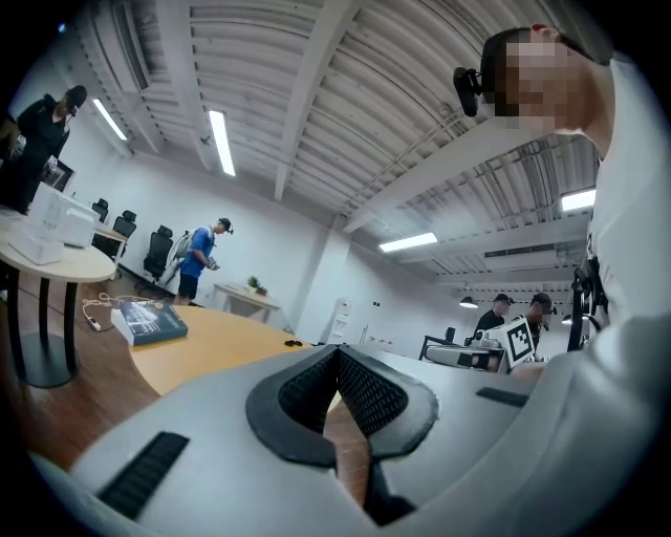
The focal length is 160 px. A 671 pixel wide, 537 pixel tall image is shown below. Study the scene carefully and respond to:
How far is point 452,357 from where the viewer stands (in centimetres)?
20.0

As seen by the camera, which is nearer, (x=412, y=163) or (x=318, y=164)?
(x=412, y=163)

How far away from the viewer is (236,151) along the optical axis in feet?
7.546

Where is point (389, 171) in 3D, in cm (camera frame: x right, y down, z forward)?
(75.5, -139.2, 200.5)

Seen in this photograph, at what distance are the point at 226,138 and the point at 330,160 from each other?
1469mm

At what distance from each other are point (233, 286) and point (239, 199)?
1860mm

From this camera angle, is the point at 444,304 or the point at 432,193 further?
the point at 444,304

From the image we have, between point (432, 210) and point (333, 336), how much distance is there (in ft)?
10.233

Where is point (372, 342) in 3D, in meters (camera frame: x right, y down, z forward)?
(0.909, 1.885, 3.750)

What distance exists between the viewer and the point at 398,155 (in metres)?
1.702

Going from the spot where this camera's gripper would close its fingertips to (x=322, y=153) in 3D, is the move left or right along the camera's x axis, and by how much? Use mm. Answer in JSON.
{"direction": "left", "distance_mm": 224}

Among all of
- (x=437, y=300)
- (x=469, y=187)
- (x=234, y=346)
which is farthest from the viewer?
(x=437, y=300)

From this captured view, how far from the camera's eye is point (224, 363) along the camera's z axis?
0.453 metres

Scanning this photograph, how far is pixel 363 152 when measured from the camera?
6.031 feet

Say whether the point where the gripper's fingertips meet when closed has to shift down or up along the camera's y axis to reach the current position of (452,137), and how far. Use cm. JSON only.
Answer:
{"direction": "up", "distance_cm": 147.5}

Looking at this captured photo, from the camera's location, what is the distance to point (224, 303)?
2.677 metres

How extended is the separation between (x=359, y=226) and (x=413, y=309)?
10.556ft

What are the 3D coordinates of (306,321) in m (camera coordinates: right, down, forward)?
(-0.617, 1.089, 3.112)

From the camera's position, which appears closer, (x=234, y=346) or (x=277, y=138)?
(x=234, y=346)

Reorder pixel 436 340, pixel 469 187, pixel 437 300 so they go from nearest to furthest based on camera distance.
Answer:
pixel 469 187 → pixel 436 340 → pixel 437 300

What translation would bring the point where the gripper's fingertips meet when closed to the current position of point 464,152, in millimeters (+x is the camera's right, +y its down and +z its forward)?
(1267, -1208, 992)

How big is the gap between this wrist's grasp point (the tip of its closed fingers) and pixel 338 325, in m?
3.402

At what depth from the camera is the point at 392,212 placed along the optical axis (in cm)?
288.1

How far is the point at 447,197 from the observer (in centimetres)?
200.4

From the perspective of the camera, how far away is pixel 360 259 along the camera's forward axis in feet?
12.902

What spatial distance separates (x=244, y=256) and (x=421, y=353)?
417.0 centimetres

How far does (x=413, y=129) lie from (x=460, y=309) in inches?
270.38
